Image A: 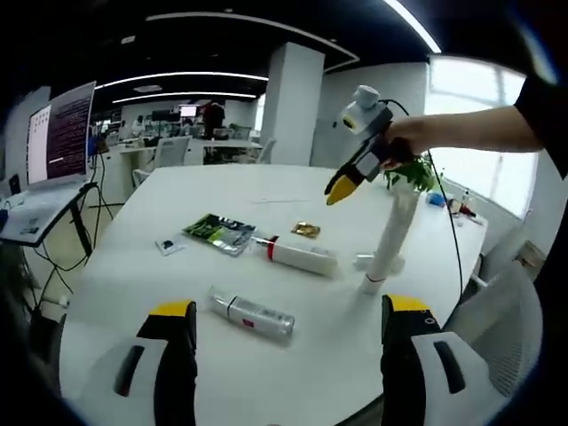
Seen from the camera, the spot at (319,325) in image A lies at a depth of 229 mm.
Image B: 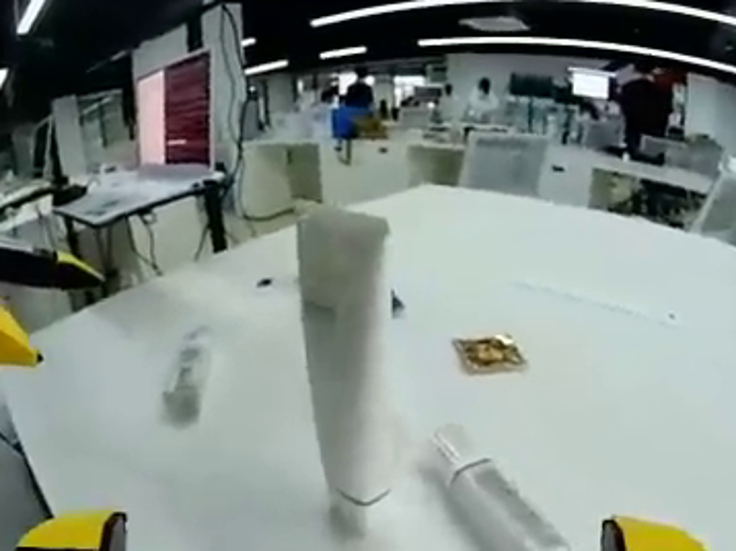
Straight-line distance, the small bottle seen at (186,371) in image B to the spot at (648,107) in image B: 4534 mm.
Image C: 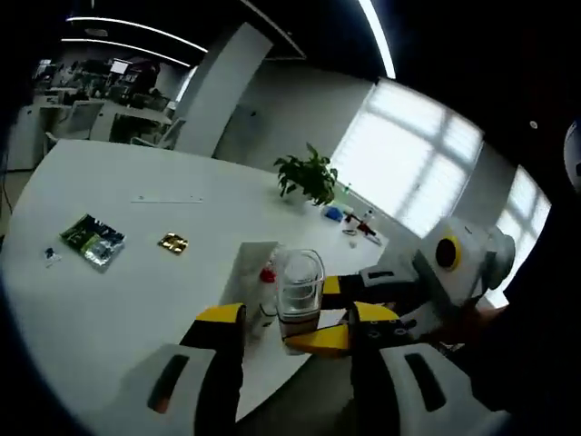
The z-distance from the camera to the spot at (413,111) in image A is 1968 mm.
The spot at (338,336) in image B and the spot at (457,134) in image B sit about 2901 mm from each other.
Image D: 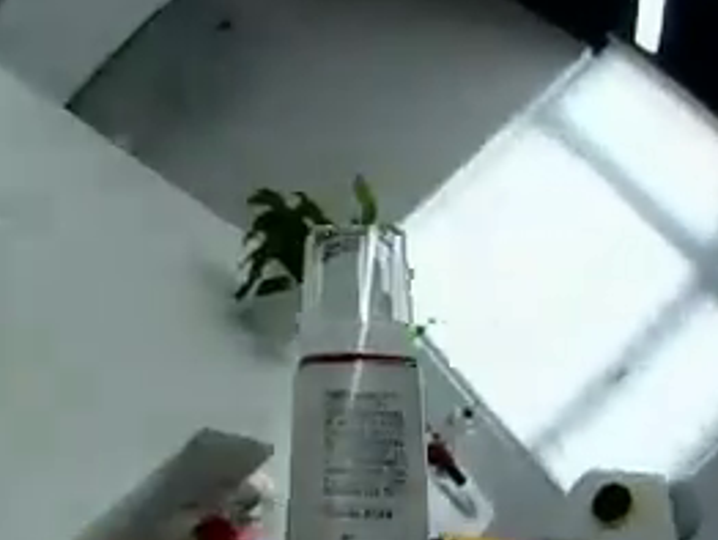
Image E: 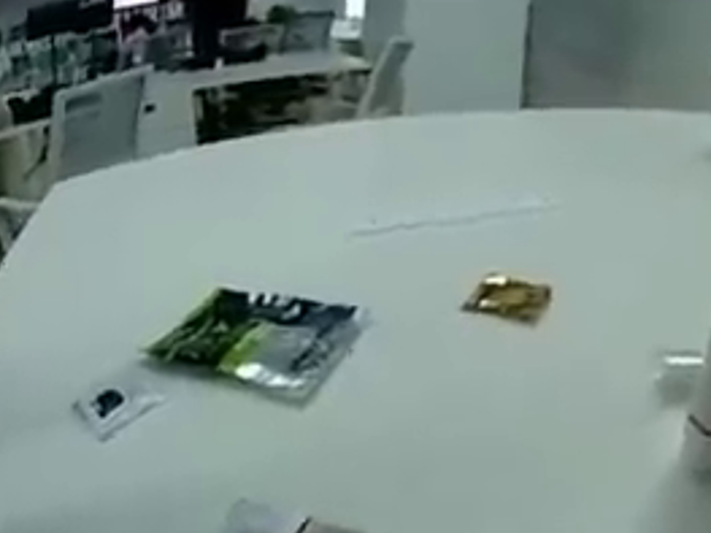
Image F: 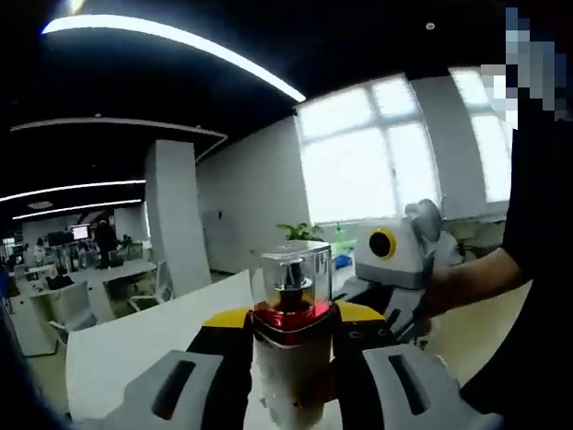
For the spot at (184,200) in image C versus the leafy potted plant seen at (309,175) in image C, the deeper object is the leafy potted plant seen at (309,175) in image C.
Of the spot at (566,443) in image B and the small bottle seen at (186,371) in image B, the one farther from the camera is the small bottle seen at (186,371) in image B.
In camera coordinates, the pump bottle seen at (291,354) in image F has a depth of 82 mm.
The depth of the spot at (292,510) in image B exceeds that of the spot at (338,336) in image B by 61 mm.
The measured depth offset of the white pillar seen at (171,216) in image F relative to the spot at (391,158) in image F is 581 mm.
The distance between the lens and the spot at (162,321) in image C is 226 mm.
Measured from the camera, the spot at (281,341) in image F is 83 mm away.
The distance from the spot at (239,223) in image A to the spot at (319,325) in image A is 308 mm.
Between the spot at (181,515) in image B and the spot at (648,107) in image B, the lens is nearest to the spot at (181,515) in image B.
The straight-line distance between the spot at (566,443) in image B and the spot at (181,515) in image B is 287 mm.
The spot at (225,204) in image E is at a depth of 764 mm.
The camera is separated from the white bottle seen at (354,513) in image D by 100 mm.
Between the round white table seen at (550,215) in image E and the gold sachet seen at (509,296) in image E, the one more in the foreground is the gold sachet.
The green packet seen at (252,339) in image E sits 437 mm from the camera.
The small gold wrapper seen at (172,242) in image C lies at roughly 389 mm from the camera.
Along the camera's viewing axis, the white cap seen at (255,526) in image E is 251 mm out.
